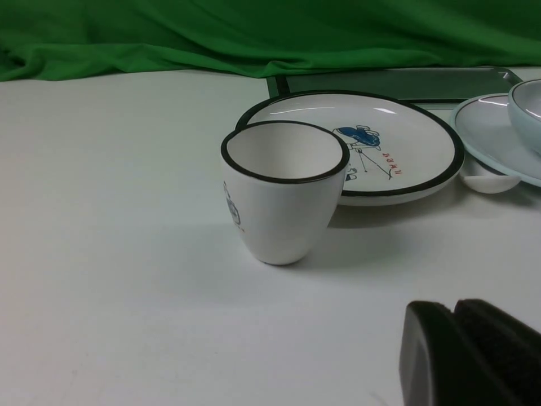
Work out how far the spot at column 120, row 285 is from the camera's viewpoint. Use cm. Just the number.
31.4
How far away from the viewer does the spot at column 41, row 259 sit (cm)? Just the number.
33.2
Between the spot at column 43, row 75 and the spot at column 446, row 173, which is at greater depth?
spot at column 43, row 75
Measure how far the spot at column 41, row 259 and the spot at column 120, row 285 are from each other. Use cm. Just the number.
6.2
